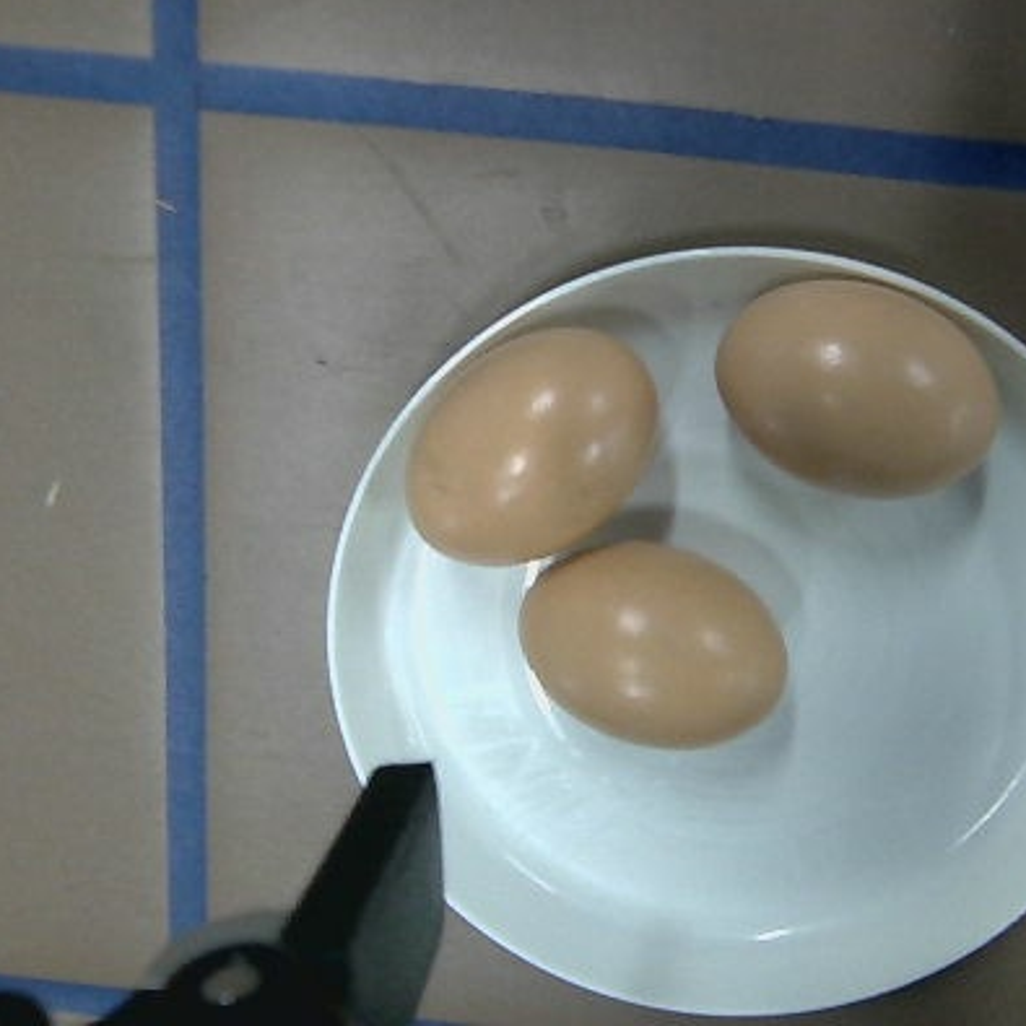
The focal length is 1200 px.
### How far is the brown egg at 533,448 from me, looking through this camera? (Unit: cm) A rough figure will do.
23cm

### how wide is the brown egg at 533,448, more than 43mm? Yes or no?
yes

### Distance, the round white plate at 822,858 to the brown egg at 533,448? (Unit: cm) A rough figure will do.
14cm

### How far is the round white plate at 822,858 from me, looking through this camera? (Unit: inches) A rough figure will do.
12in

